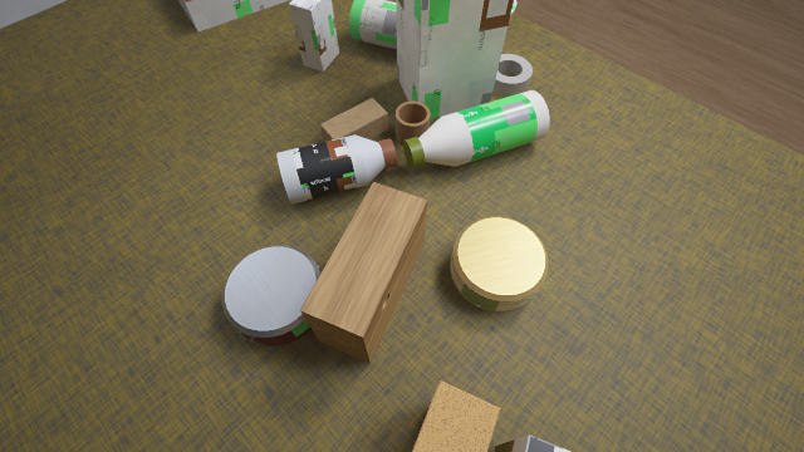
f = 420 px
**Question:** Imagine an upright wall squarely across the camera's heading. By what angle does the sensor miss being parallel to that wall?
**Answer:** 59 deg.

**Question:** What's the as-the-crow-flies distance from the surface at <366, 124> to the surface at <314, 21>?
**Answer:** 14.5 centimetres.

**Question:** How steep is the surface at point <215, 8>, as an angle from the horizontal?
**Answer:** 90 deg.

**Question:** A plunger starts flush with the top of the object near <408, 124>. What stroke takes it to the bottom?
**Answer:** 3.4 centimetres.

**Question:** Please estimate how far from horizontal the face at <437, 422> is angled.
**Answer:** 0 deg.

